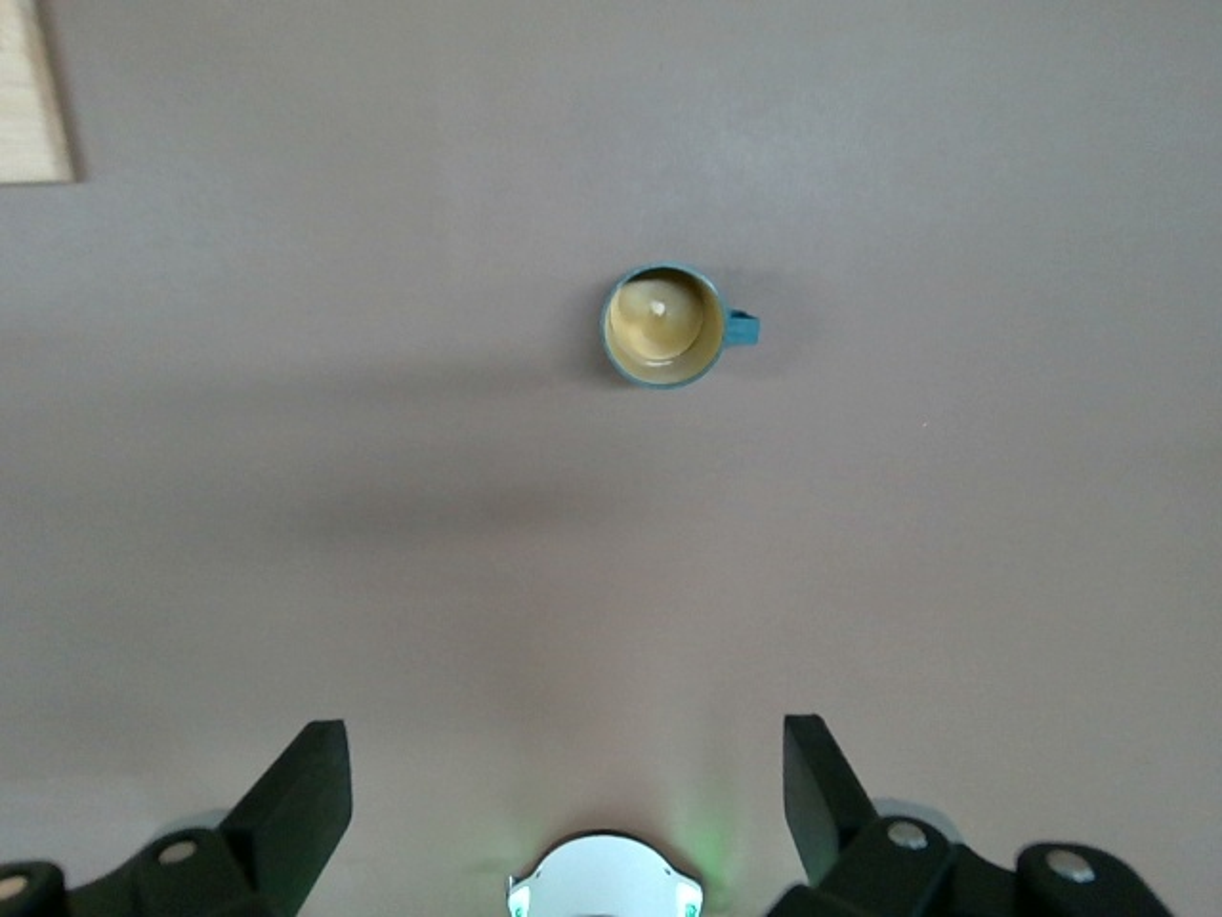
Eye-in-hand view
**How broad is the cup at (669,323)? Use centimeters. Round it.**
Looks like 9 cm.

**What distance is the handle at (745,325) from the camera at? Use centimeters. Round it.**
Somewhere near 51 cm.

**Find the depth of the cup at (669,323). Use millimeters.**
The cup at (669,323) sits about 571 mm away.

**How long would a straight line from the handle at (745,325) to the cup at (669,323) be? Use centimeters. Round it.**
I'd say 8 cm.

